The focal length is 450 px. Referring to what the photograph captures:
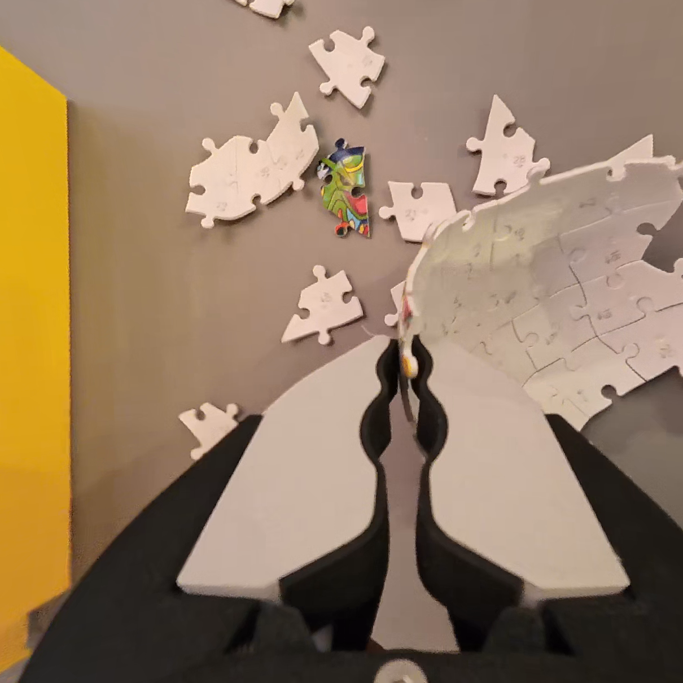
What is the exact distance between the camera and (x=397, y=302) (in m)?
0.20

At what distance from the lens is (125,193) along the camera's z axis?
0.27m

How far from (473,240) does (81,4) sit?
0.885 ft

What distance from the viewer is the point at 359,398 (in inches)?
3.88

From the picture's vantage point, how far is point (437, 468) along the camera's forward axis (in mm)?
78

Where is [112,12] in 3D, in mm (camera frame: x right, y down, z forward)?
(-117, -173, 277)

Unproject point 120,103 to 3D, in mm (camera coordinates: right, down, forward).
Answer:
(-112, -123, 271)

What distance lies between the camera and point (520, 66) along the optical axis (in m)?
0.20

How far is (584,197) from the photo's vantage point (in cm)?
14.6

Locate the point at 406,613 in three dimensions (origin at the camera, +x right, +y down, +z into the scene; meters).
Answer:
(0.030, 0.122, 0.191)

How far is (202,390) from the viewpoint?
0.781 feet

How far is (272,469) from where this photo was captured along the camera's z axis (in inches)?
3.25

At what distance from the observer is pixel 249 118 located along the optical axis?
242 mm
